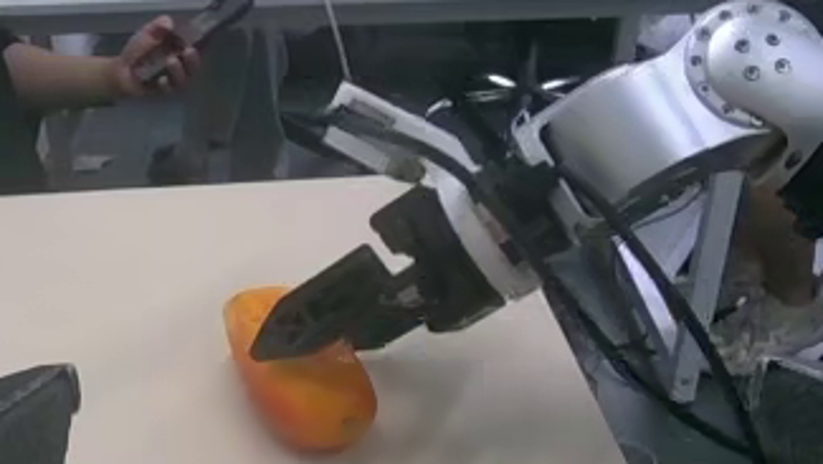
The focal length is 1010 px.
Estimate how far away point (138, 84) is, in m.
1.129
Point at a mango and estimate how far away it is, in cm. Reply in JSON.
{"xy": [310, 396], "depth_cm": 46.2}
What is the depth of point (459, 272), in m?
0.432
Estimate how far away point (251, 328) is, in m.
0.495
